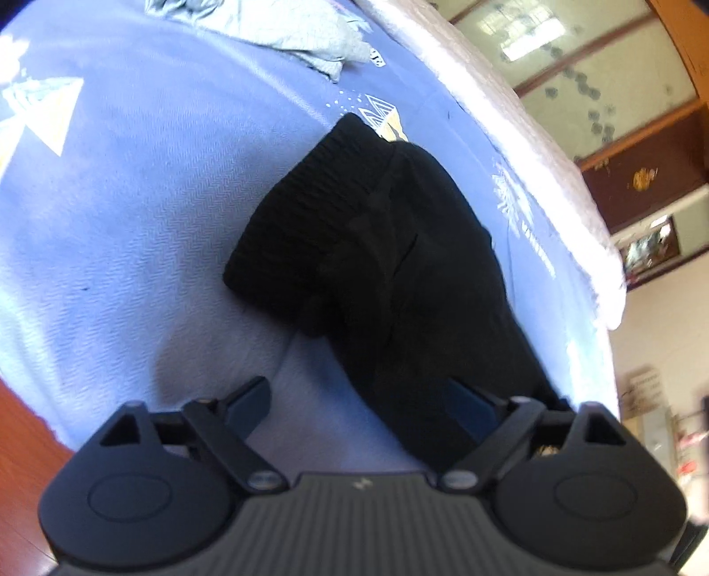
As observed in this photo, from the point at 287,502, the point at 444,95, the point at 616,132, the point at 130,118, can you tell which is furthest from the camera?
the point at 616,132

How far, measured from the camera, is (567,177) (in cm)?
101.3

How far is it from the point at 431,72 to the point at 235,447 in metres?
0.83

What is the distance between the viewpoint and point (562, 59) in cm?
124.7

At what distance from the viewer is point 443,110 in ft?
1.74

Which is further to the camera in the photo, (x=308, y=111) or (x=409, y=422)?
(x=308, y=111)

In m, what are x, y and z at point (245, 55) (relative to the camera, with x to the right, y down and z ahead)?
(-0.101, -0.216, 0.214)

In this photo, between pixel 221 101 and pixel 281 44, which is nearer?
pixel 221 101

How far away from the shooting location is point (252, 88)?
0.20 m

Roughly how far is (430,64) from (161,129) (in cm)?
73.2

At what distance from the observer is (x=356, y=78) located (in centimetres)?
33.3

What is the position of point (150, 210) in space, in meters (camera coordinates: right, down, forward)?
(-0.099, -0.043, 0.127)

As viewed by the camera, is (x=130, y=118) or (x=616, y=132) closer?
(x=130, y=118)

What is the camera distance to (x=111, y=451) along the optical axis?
5.4cm

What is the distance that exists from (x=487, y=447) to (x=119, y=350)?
0.431 ft

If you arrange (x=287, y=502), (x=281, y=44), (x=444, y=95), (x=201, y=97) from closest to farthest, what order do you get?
(x=287, y=502) < (x=201, y=97) < (x=281, y=44) < (x=444, y=95)

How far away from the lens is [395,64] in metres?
0.48

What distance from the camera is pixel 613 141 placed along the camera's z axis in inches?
57.44

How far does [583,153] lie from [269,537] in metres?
2.39

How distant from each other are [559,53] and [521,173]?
1.42 meters

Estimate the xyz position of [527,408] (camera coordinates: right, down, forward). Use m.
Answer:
(0.049, 0.031, 0.086)

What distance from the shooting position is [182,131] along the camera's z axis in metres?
0.15

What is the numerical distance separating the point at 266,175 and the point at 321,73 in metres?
0.19
